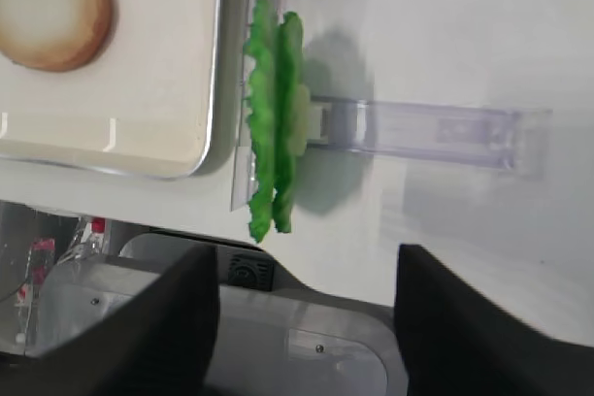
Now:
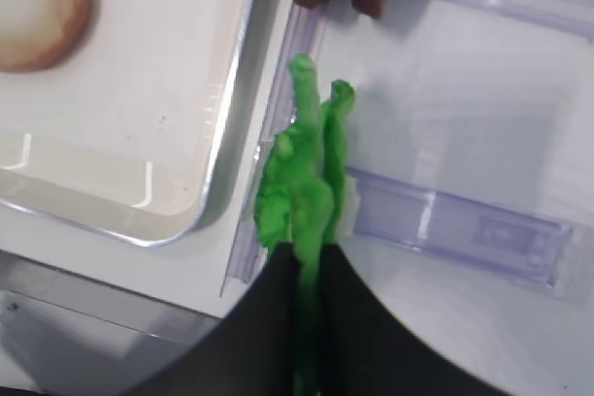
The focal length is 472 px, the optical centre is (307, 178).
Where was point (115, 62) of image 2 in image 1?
[134, 50]
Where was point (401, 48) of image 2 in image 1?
out of view
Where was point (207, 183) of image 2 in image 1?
[208, 130]
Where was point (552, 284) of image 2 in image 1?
[512, 165]
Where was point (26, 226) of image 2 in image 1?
[85, 193]
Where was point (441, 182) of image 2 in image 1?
[400, 96]
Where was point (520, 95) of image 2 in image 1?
[452, 10]
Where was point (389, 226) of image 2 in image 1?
[364, 141]
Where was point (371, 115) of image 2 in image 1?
[333, 52]
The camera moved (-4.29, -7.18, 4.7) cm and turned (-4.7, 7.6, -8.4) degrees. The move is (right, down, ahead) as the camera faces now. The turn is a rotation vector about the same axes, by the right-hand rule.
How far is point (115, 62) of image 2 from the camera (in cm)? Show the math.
In image 1: (134, 50)
Lens distortion: small
Without the rotation = (134, 50) rotated by (4.7, -7.6, 8.4) degrees = (79, -33)
Shift in y = -33 - 62 = -95 px
Pixels from centre = -33 - 178 = -211 px
Depth = (focal length * move down - pixels from centre * move ahead) / shift = (472 * (-7.18) - (-211) * 4.7) / (-95) = (-3388.96 - (-991.7)) / (-95) = -2397.26 / (-95) = 25.2 cm
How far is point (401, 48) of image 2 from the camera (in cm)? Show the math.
In image 1: out of view, so can't triangulate
Depth by eye ~ 24.2 cm
